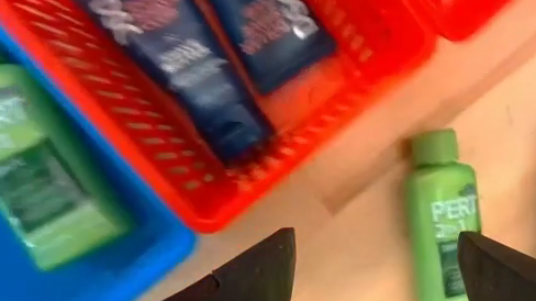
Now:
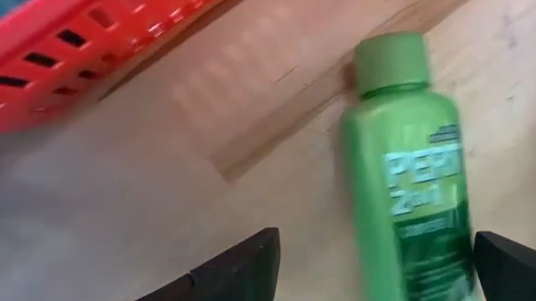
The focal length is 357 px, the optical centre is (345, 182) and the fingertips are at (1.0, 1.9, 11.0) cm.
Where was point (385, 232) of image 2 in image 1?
[430, 248]
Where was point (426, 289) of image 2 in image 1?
[455, 282]
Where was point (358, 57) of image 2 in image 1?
[414, 143]
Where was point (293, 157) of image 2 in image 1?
[371, 200]
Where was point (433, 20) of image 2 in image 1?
[458, 111]
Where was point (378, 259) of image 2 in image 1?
[425, 264]
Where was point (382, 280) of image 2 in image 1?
[427, 276]
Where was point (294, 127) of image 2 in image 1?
[372, 181]
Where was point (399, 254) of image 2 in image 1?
[440, 261]
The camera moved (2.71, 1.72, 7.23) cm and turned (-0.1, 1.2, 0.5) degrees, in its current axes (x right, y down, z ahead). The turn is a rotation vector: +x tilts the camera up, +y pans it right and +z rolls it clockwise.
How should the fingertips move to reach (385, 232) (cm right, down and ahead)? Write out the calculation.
Match in image 1: (430, 248)
Lens distortion: small
Corrected for the turn = (430, 248) rotated by (0.1, -1.2, -0.5) degrees = (423, 246)
Parallax in x = 423 - 385 = 38 px
Pixels from centre = 423 - 345 = 78 px
Depth = (focal length * move right - pixels from centre * move ahead) / parallax = (357 * 2.71 - 78 * 7.23) / 38 = (967.47 - 563.94) / 38 = 403.53 / 38 = 10.6 cm
Right of the camera = (x - centre x) * depth / focal length = (385 - 345) * 10.6 / 357 = 1.2 cm
Down from the camera = (y - centre y) * depth / focal length = (232 - 182) * 10.6 / 357 = 1.5 cm
Offset = (right, down, depth) - fingertips = (1.2, 1.5, 10.6) - (1.0, 1.9, 11.0) = (0.2, -0.4, -0.4) cm
Would closing now pinch that exact spot? yes
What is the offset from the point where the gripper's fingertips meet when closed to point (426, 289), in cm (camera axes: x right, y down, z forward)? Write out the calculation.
Match in image 1: (455, 282)
Lens distortion: small
Corrected for the turn = (455, 282) rotated by (0.1, -1.2, -0.5) degrees = (448, 280)
Parallax in x = 448 - 426 = 22 px
Pixels from centre = 448 - 345 = 103 px
Depth = (focal length * move right - pixels from centre * move ahead) / parallax = (357 * 2.71 - 103 * 7.23) / 22 = (967.47 - 744.69) / 22 = 222.78 / 22 = 10.1 cm
Right of the camera = (x - centre x) * depth / focal length = (426 - 345) * 10.1 / 357 = 2.3 cm
Down from the camera = (y - centre y) * depth / focal length = (289 - 182) * 10.1 / 357 = 3.0 cm
Offset = (right, down, depth) - fingertips = (2.3, 3.0, 10.1) - (1.0, 1.9, 11.0) = (1.3, 1.1, -0.9) cm
Would closing now pinch that exact spot? yes
